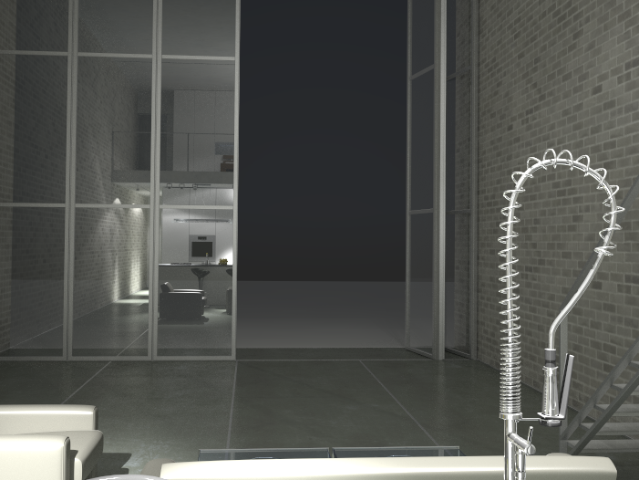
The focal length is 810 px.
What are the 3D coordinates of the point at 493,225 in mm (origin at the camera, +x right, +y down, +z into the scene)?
(2216, -180, 10278)

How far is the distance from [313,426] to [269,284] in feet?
75.5

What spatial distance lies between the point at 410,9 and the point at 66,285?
6.25m

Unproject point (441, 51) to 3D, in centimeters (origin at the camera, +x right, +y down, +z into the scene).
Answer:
(166, -256, 1092)

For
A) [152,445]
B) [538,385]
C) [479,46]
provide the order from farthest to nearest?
1. [479,46]
2. [538,385]
3. [152,445]

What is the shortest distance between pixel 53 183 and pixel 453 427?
6.26m

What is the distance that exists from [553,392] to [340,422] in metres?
5.96

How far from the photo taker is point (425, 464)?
10.4 ft

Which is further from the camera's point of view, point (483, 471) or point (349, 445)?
point (349, 445)

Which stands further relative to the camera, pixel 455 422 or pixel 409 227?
pixel 409 227

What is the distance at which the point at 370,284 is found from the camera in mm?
30550

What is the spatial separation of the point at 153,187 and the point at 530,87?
193 inches

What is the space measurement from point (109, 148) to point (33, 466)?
6.92 m

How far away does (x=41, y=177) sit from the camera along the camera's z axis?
1047cm

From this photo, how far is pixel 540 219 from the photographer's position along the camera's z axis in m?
8.63

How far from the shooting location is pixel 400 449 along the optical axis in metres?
5.15

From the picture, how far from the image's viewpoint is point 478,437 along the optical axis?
6.58 metres

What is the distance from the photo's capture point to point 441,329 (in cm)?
1090

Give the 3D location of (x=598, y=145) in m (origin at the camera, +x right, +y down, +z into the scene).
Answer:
(2.49, -0.84, 7.19)

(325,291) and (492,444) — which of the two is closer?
(492,444)

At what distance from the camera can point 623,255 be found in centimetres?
670

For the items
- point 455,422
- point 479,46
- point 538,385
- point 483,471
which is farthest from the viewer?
point 479,46

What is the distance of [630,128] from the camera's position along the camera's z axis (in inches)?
259
